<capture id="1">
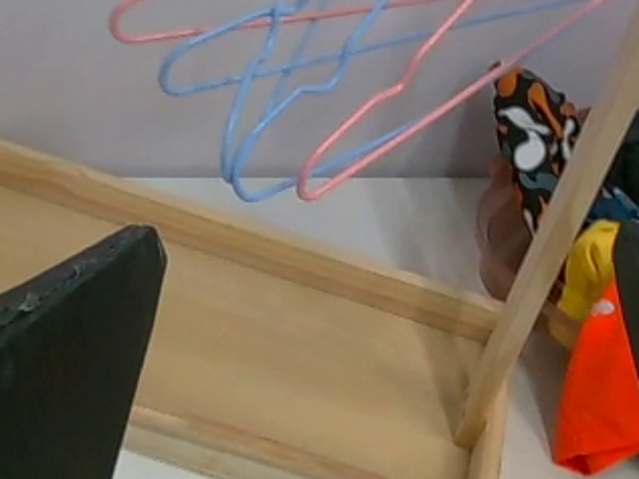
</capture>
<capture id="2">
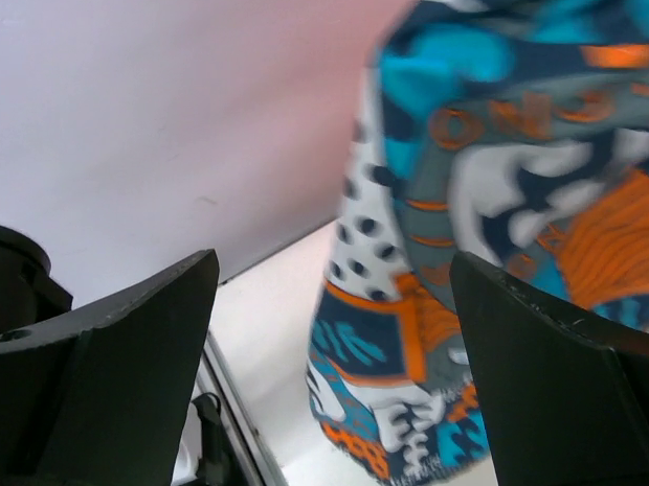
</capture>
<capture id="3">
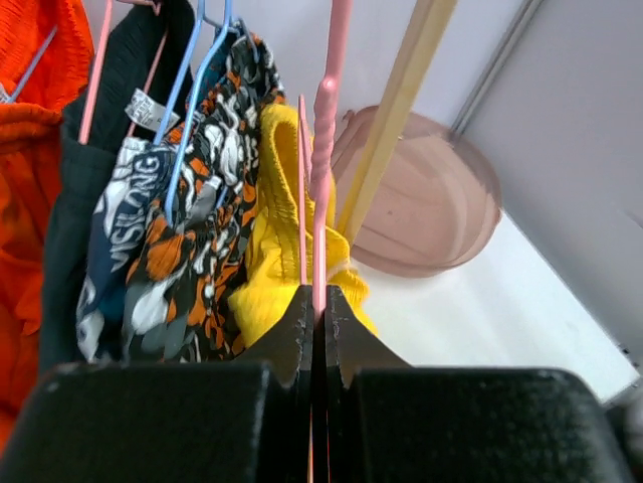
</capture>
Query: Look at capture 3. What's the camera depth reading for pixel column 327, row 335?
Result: 9.3 cm
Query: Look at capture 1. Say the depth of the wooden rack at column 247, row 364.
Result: 72.1 cm
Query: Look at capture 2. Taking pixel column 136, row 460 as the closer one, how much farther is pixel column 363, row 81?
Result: 53.6 cm
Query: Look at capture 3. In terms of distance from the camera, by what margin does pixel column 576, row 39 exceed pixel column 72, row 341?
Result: 52.3 cm
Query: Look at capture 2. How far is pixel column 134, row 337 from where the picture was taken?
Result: 9.5 cm
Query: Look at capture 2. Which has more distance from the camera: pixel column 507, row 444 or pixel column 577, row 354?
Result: pixel column 507, row 444
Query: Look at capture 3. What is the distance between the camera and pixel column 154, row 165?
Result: 25.3 cm
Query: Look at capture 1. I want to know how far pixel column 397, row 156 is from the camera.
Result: 94.8 cm
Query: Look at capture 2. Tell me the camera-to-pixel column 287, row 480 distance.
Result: 48.0 cm
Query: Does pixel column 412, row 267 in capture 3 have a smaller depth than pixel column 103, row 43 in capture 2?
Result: no
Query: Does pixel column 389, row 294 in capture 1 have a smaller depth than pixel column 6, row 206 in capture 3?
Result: no
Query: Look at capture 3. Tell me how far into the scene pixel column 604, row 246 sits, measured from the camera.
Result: 80.3 cm
